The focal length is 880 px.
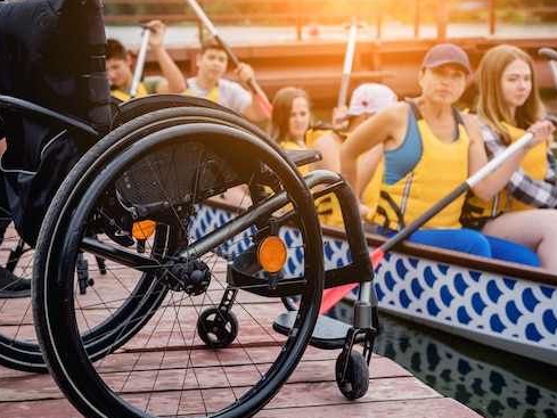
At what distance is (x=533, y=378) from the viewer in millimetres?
3931

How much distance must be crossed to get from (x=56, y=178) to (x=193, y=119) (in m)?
0.28

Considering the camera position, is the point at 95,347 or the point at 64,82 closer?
the point at 64,82

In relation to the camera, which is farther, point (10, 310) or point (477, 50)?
point (477, 50)

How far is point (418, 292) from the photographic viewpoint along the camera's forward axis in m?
4.28

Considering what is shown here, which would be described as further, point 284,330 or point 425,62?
point 425,62

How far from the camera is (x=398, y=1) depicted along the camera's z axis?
31.6 meters

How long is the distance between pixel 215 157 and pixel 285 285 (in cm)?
33

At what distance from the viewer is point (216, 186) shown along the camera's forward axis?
5.91ft

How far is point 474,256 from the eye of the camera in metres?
3.90

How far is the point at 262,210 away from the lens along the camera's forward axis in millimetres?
1819

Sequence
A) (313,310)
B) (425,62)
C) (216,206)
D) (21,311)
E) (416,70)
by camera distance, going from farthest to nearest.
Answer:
(416,70) > (216,206) > (425,62) > (21,311) > (313,310)

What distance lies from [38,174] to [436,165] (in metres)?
2.60

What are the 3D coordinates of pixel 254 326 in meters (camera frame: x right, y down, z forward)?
(-0.07, 0.35, 2.62)

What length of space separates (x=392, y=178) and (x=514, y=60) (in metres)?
0.82

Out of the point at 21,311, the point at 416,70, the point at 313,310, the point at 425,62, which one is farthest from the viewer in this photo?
the point at 416,70

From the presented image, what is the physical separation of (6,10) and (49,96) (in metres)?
0.22

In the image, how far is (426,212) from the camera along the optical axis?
4022 millimetres

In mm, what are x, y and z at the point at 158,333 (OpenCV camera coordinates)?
(-347, 360, 2537)

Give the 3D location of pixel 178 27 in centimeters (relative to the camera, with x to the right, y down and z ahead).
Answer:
(-299, -540, 2604)

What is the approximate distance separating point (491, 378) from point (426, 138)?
113 cm

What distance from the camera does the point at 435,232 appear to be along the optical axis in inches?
163

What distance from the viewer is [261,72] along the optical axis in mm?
13150
